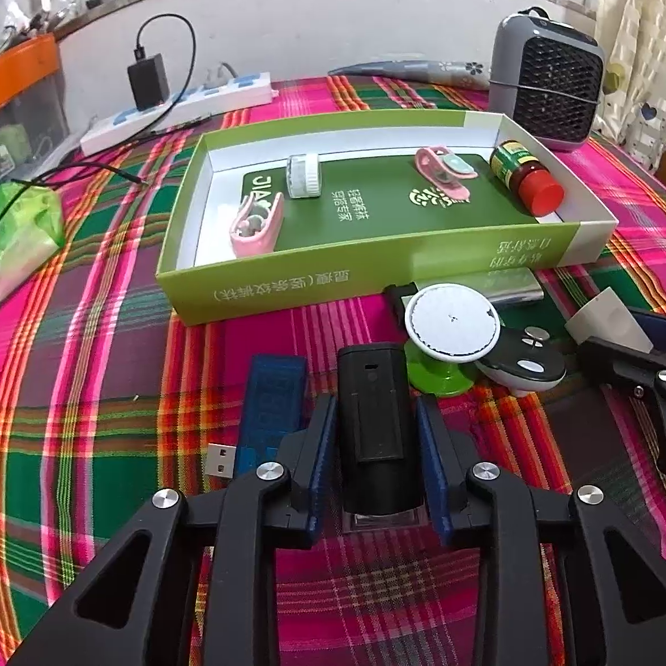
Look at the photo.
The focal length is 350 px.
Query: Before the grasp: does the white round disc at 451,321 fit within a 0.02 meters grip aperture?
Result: no
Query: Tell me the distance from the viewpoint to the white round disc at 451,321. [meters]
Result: approx. 0.118 meters
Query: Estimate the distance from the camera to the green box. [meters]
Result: approx. 0.134 meters
